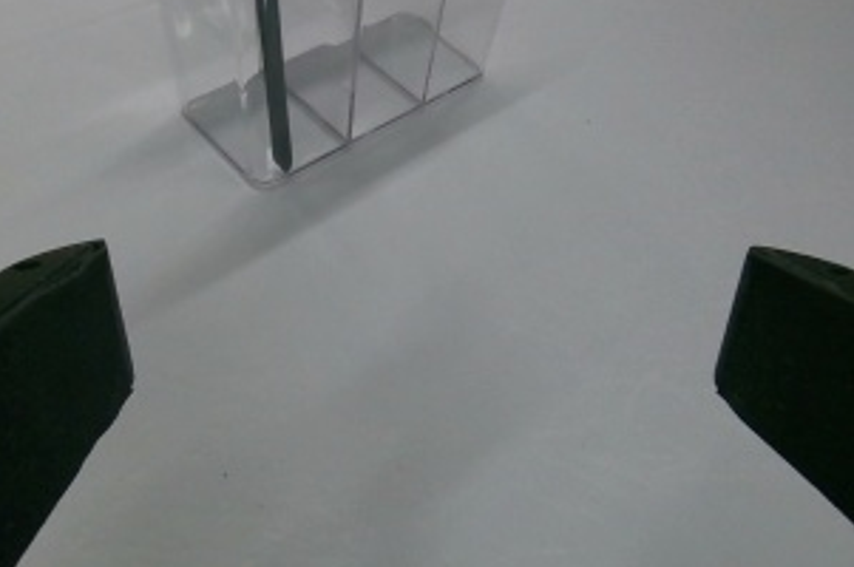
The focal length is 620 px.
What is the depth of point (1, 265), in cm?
20.3
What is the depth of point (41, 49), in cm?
26.2
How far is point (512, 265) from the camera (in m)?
0.228
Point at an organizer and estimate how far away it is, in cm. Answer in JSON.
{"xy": [310, 60], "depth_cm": 19.9}
